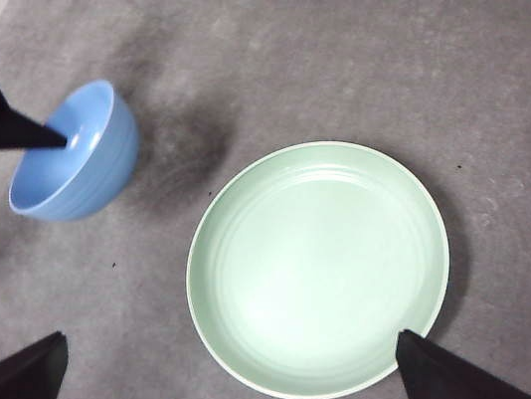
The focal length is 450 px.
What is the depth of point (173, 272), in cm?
41.4
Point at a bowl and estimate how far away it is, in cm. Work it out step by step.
Position in the image: (79, 173)
Edges: (40, 219), (122, 100)
Size in the image = sqrt((122 - 40)^2 + (219 - 100)^2) = 145 px
Actual size: about 11.4 cm
Depth = focal length * actual size / size in the image = 450 * 11.4 / 145 = 35.4 cm
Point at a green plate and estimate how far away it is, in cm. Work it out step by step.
Position in the image: (319, 253)
Edges: (227, 371), (406, 169)
Size in the image = sqrt((406 - 227)^2 + (371 - 169)^2) = 270 px
Actual size: about 19.6 cm
Depth = focal length * actual size / size in the image = 450 * 19.6 / 270 = 32.7 cm
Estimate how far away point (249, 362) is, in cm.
34.0
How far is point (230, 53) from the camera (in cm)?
47.5
